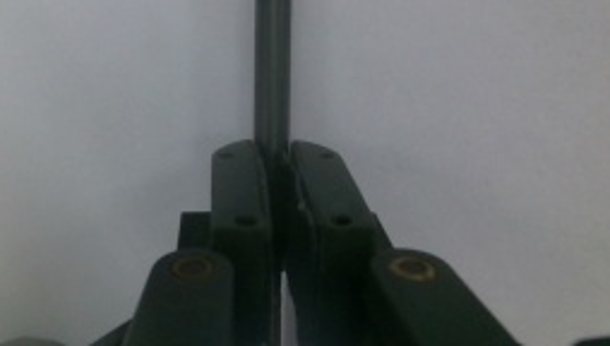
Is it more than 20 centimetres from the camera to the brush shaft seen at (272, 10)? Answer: no
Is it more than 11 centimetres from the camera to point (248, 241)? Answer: no
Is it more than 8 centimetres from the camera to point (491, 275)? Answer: yes
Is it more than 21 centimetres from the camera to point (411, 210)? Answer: no
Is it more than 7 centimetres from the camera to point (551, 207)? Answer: yes
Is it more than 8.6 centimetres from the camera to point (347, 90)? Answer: yes
